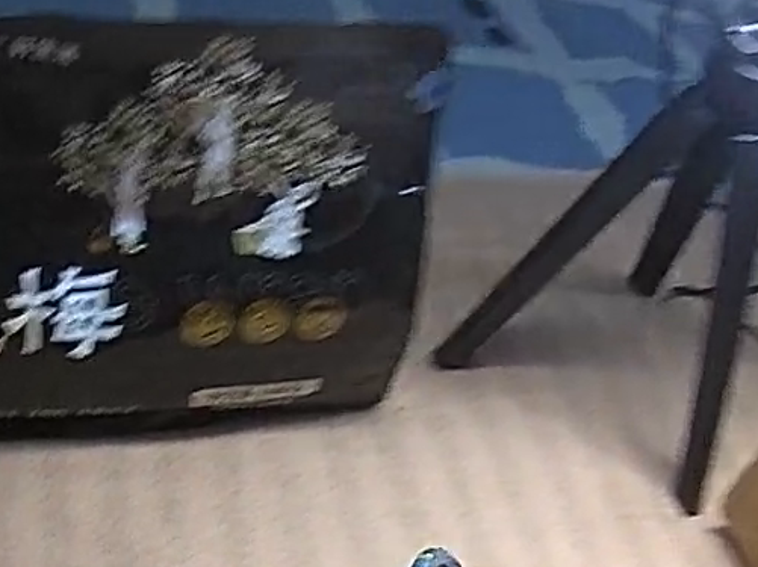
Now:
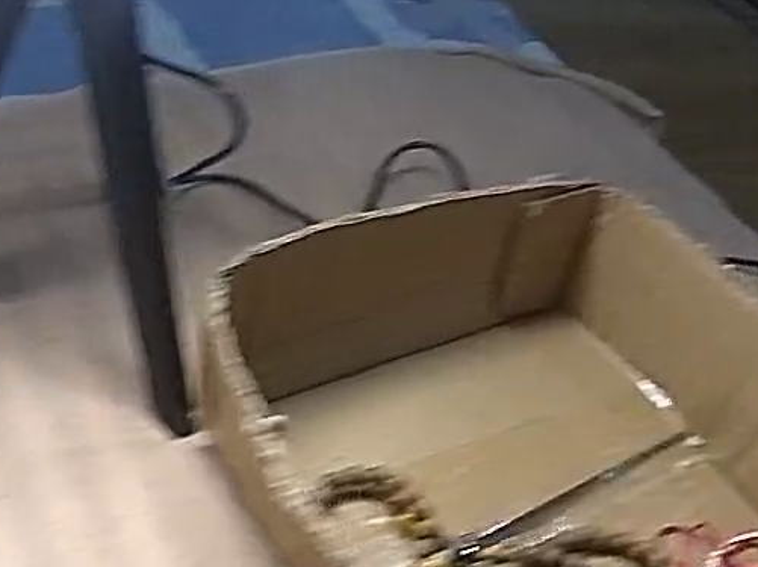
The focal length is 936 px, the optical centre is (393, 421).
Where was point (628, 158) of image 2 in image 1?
out of view
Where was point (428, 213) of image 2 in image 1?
out of view
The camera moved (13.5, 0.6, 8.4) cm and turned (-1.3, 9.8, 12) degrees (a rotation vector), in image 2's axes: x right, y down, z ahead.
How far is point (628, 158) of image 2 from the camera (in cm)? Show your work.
Same point in image 1: out of view, so can't triangulate
Estimated depth: about 48.8 cm
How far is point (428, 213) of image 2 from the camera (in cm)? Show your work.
Same point in image 1: out of view, so can't triangulate
Estimated depth: about 29.9 cm
